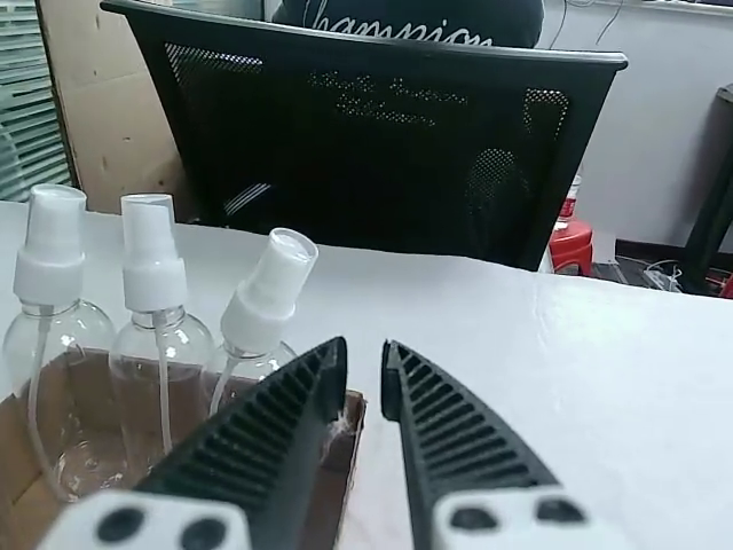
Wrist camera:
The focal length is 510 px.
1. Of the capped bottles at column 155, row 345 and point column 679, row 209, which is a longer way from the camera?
point column 679, row 209
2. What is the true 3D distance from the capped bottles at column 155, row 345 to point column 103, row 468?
8.7 cm
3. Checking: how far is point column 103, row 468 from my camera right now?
24.7 cm
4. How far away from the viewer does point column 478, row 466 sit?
8.8 cm
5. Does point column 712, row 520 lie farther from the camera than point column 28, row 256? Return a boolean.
true
